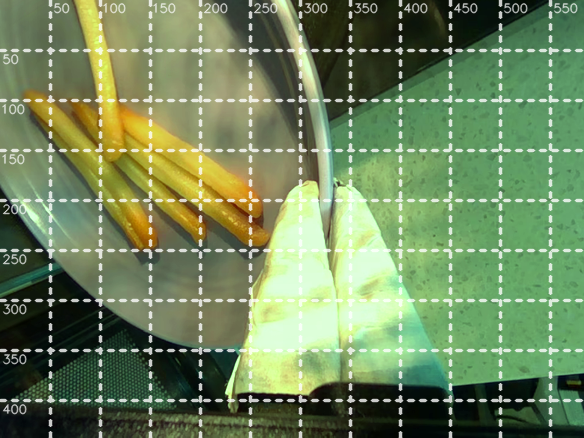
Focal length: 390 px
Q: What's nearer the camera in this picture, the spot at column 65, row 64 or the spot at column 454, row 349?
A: the spot at column 65, row 64
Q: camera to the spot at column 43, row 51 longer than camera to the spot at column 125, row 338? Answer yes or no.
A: no
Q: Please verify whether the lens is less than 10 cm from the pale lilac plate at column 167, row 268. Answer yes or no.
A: no
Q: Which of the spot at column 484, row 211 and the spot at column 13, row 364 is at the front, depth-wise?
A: the spot at column 484, row 211
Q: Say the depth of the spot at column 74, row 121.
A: 21 cm
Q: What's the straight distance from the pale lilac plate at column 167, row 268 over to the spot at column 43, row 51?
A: 13 cm
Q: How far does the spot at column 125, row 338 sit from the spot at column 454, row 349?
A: 24 cm
